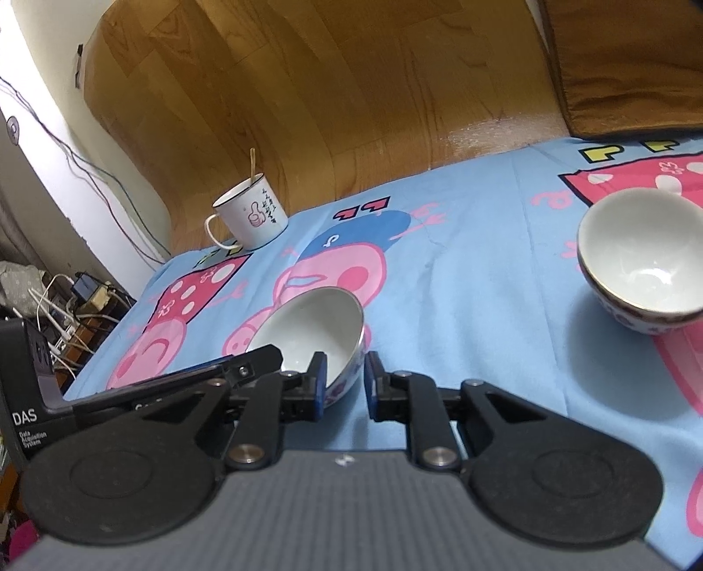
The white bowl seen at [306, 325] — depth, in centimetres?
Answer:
~21 centimetres.
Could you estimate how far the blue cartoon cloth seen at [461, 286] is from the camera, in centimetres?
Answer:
~22 centimetres.
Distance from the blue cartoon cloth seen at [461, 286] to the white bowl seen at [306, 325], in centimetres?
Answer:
~11 centimetres.
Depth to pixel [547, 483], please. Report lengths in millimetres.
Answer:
~41 millimetres.
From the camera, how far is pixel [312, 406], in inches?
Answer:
~4 inches.
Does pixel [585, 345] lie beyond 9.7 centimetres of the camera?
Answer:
Yes.
